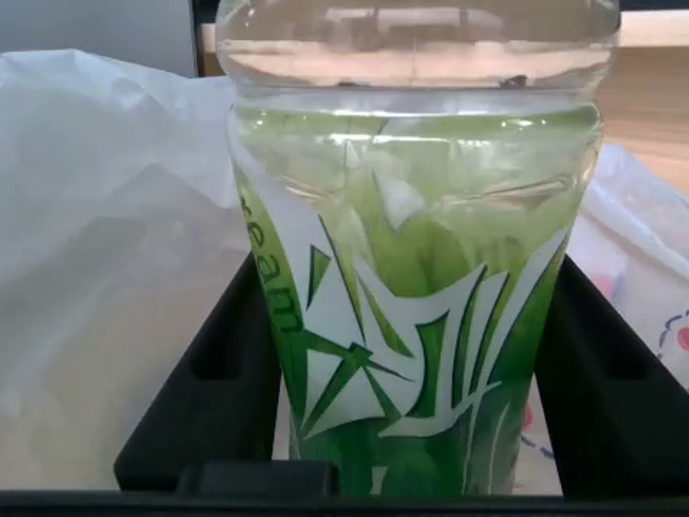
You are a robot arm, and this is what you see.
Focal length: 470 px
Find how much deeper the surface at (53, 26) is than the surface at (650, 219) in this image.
10.2 centimeters
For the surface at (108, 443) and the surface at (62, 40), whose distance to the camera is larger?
The surface at (62, 40)
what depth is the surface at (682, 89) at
30.0 centimeters
